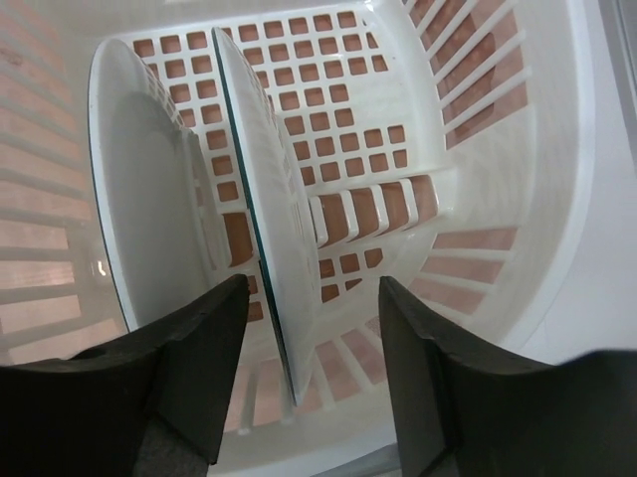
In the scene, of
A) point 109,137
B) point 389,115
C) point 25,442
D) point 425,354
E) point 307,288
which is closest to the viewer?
point 25,442

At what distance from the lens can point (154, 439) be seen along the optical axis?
2.85 inches

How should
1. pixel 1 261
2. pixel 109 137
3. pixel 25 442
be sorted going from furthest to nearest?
1. pixel 1 261
2. pixel 109 137
3. pixel 25 442

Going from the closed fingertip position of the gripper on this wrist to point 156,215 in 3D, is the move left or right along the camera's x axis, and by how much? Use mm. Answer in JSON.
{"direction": "left", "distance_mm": 56}

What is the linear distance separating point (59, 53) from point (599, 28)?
0.486 metres

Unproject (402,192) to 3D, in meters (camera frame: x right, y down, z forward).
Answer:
(0.057, -0.033, 0.295)

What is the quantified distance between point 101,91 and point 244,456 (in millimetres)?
158

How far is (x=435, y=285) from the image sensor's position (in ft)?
0.893

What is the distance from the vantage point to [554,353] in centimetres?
35.8

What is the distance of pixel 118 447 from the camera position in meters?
0.064

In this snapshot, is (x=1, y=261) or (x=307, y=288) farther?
(x=1, y=261)

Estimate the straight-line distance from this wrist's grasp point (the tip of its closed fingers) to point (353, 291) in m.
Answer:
0.184

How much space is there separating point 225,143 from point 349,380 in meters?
0.211

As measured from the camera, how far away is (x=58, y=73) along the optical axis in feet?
0.928

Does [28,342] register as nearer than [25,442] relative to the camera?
No

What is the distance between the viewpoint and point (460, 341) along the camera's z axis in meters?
0.085

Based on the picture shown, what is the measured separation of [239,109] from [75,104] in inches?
9.39

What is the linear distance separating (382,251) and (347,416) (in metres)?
0.171

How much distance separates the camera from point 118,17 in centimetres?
30.3

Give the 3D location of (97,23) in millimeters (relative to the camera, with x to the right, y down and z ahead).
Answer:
(-180, -166, 302)

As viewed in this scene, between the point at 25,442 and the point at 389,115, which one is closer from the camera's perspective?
the point at 25,442

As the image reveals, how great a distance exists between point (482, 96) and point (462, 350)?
0.237 m

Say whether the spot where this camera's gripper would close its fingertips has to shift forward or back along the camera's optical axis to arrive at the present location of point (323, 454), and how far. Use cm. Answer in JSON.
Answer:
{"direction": "forward", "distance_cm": 1.9}

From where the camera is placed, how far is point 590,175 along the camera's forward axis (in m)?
0.191

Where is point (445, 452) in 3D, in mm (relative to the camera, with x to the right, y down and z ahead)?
(21, 39, 69)

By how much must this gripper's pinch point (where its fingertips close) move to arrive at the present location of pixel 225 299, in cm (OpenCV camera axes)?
(-2.5, 0.0, -3.2)

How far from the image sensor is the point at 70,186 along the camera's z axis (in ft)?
0.880
